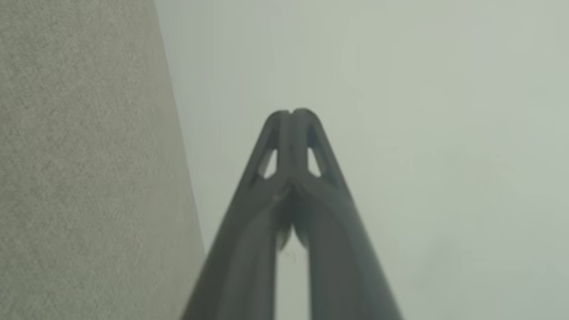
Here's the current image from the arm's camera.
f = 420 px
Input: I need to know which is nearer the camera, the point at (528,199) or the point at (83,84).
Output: The point at (83,84).
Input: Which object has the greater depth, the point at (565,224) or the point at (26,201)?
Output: Farther: the point at (565,224)
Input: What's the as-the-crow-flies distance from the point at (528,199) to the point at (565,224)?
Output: Roughly 13.5 cm in a straight line.
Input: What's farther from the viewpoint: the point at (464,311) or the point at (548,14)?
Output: The point at (464,311), by depth.
